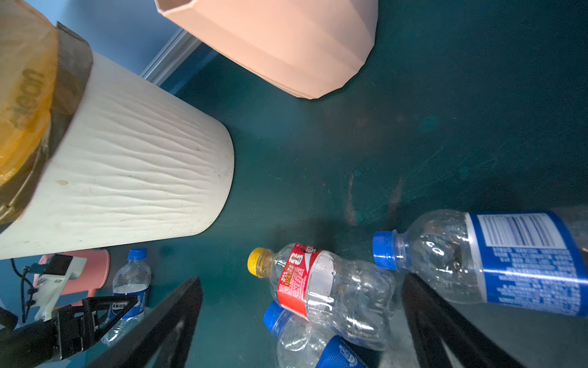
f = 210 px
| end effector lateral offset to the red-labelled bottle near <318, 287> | 0.9 in right. |
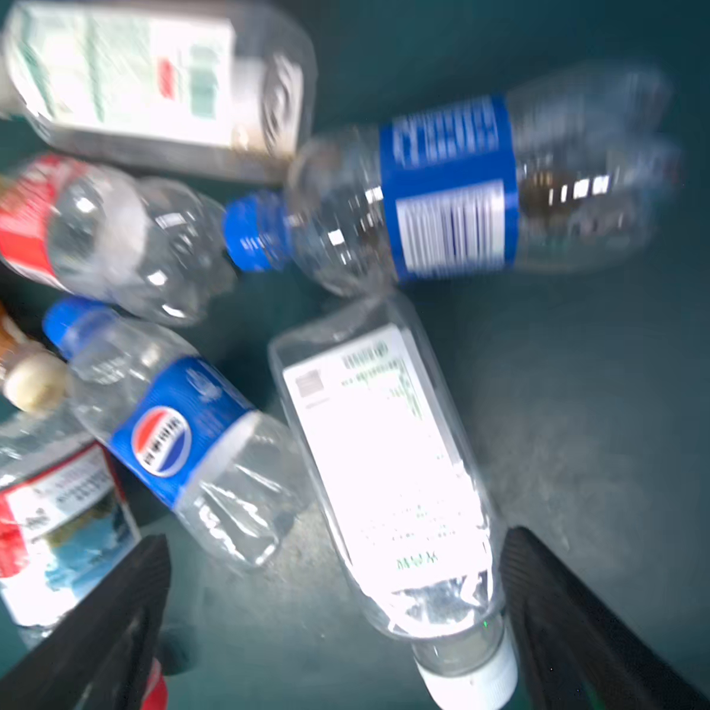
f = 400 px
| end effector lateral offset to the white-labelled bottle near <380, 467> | 0.9 in right. |
